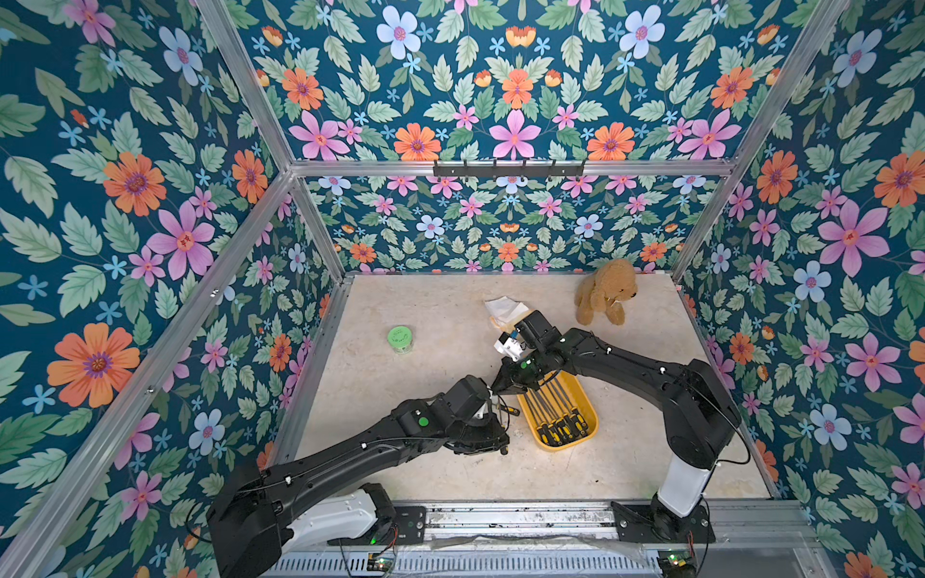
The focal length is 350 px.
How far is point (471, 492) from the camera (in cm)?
80.0
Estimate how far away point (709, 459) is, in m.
0.47
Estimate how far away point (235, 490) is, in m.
0.42
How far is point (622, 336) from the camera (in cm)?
106.2
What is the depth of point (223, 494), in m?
0.43
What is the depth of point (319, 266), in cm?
116.7
